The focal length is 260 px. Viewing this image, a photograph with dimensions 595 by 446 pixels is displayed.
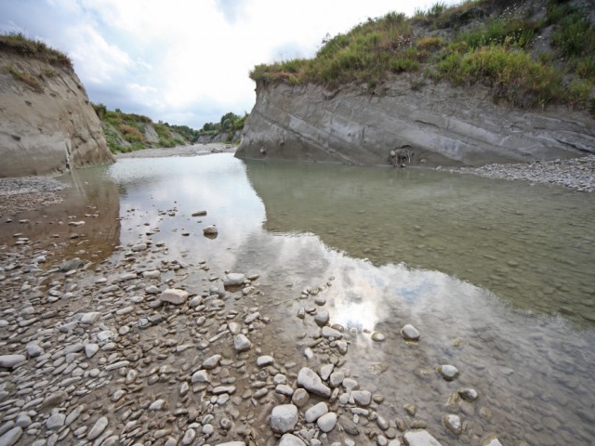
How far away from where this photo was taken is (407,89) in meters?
13.4

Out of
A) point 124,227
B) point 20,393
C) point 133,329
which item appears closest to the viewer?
point 20,393

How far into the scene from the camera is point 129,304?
306 cm

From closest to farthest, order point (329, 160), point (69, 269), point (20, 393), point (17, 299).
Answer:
point (20, 393) → point (17, 299) → point (69, 269) → point (329, 160)

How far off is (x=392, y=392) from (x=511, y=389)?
86cm

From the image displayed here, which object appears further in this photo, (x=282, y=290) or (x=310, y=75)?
(x=310, y=75)

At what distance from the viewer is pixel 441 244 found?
4.39 meters

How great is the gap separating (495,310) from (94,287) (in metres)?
4.75

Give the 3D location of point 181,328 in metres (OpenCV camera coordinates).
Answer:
(-1.17, 1.06, 2.68)

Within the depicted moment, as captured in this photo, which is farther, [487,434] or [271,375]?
[271,375]

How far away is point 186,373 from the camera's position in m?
2.15

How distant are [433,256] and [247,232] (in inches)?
132

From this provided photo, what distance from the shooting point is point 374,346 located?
2.38 metres

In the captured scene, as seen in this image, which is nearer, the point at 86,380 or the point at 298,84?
the point at 86,380

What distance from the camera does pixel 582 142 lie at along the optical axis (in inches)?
381

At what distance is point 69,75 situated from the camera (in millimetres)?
18142

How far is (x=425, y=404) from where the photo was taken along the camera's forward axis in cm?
183

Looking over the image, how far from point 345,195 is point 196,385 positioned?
671 centimetres

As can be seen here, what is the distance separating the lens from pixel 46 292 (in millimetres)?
3312

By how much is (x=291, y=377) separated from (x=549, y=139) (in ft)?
44.0

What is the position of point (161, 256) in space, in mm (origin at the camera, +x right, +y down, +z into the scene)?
(-2205, 548, 4303)

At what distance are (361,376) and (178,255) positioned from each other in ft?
11.2

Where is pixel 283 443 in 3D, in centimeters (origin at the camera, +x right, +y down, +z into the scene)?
(-8, 131, 156)
